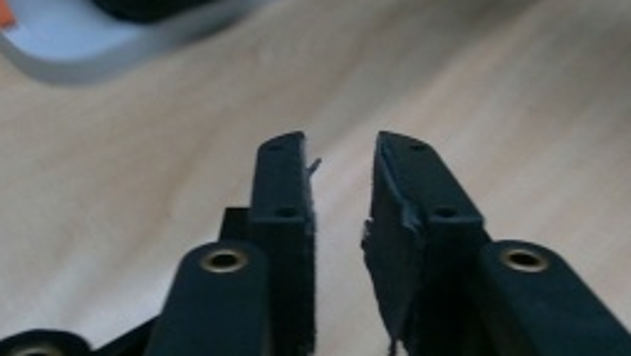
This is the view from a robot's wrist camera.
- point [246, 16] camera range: 23.7 cm
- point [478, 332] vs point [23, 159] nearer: point [478, 332]
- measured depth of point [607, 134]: 21.8 cm
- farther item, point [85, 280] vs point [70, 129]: point [70, 129]
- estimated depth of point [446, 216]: 8.2 cm
